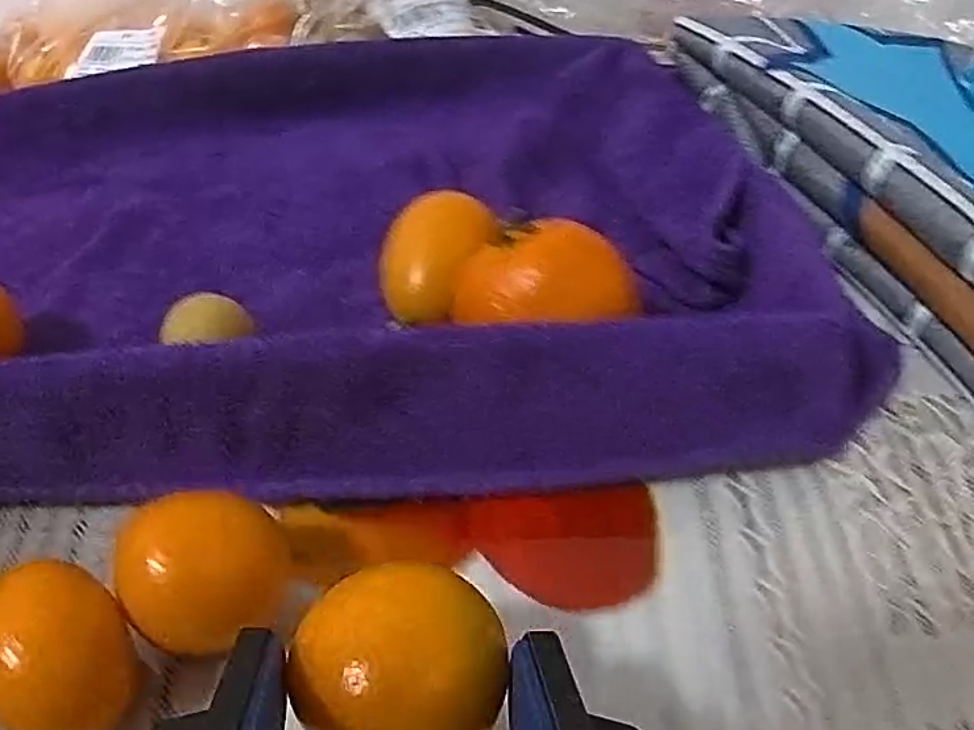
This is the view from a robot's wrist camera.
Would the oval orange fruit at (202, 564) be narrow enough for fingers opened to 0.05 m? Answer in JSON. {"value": true}
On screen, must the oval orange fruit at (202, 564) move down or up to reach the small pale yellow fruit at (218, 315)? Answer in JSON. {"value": "up"}
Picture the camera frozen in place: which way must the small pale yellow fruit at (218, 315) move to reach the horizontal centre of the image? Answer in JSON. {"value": "right"}
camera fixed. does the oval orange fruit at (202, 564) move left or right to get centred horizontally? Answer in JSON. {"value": "right"}
